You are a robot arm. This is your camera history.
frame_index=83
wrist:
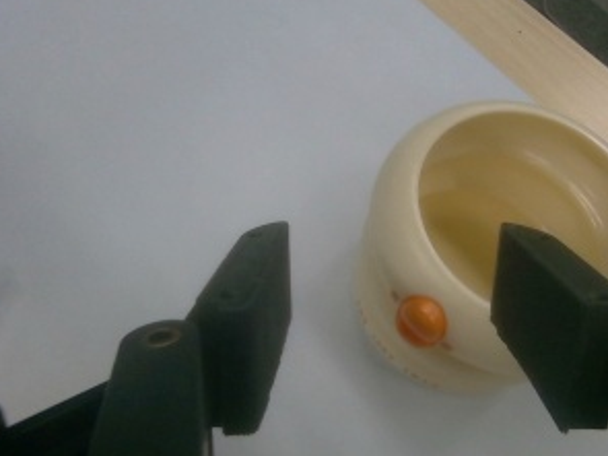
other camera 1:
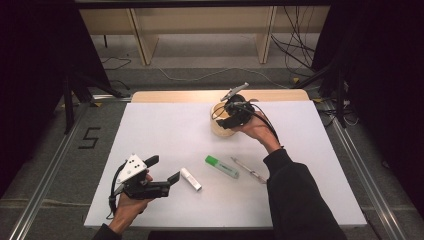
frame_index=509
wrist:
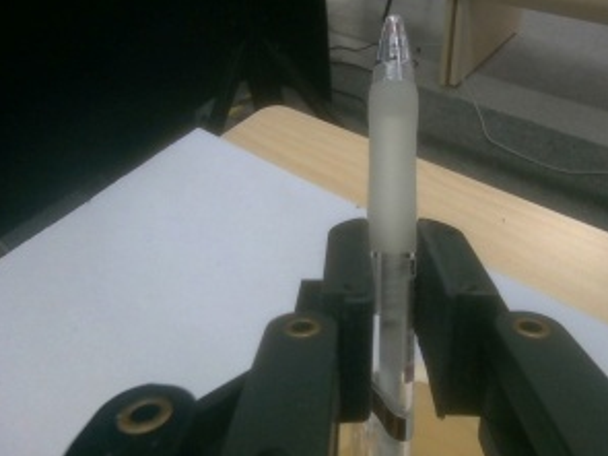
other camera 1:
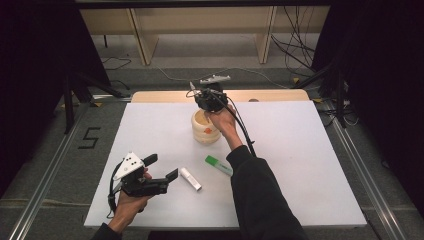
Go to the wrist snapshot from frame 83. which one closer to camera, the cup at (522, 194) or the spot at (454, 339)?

The spot at (454, 339).

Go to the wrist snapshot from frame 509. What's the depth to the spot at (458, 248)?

Roughly 85mm.

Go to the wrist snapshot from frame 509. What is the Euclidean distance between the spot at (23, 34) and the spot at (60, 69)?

Roughly 84mm.

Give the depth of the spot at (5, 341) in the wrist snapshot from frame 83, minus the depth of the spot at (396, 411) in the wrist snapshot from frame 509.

141mm.

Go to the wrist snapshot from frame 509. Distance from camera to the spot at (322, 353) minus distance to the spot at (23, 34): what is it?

Roughly -660mm.

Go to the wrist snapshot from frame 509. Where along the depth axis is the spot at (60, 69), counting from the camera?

Roughly 803mm.

